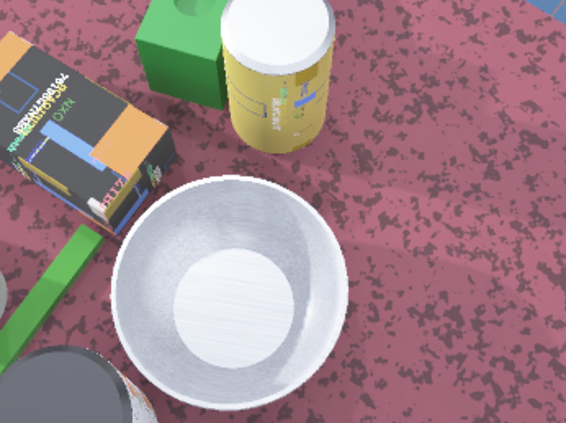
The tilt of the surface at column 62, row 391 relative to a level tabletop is 0 deg.
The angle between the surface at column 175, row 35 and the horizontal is 0 deg.
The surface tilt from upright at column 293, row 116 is 0 deg.
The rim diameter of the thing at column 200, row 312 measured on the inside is 5.2 inches.
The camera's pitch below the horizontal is 71 deg.
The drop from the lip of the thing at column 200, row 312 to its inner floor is 2.1 inches.
